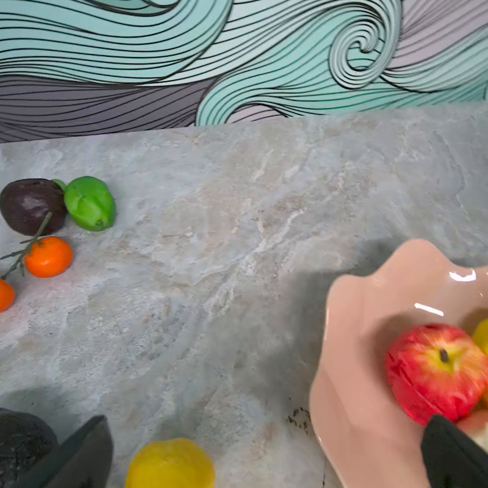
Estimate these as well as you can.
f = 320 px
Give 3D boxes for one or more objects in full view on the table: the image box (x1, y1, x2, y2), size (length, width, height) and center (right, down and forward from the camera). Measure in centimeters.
orange cherry tomato: [25, 236, 73, 278], [3.7, 3.0, 3.0], [-19.7, 1.7, 35.0] cm

